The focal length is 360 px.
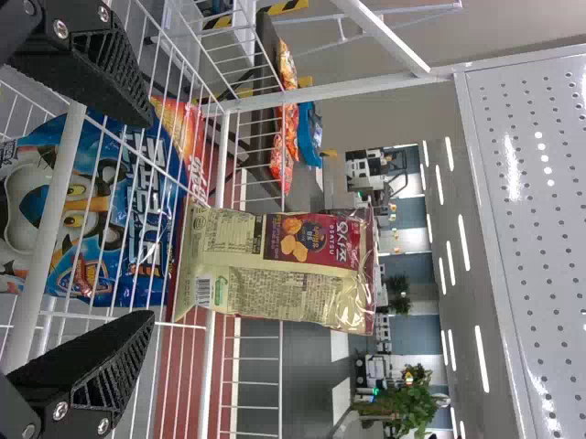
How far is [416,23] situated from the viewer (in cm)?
188.1

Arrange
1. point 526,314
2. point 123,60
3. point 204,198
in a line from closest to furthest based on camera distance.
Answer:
point 123,60 → point 526,314 → point 204,198

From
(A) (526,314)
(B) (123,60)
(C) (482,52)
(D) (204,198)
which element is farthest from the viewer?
(C) (482,52)

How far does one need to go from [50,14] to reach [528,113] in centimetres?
50.4

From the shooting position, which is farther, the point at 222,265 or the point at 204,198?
the point at 204,198

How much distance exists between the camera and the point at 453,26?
72.19 inches

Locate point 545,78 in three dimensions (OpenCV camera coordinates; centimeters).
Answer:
(31.5, -17.8, 45.4)

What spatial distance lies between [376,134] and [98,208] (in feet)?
7.16

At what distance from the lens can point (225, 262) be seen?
395 mm

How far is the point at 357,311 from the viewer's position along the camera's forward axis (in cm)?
42.1

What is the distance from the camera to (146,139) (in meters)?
0.45

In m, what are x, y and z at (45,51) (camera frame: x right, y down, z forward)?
(-0.070, -0.047, 0.100)

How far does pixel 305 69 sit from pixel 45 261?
6.463ft

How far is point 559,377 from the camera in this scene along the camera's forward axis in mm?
351

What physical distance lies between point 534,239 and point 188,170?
16.80 inches

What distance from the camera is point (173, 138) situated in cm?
46.6

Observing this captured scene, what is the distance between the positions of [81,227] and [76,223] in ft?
0.11

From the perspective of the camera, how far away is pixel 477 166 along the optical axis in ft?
1.45

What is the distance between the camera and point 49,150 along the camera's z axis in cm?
43.8

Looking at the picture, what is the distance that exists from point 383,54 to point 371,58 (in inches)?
2.46

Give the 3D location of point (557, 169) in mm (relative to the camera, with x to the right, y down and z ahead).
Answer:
(303, -56, 416)

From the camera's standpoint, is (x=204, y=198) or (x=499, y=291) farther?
(x=204, y=198)

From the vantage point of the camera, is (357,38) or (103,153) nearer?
(103,153)
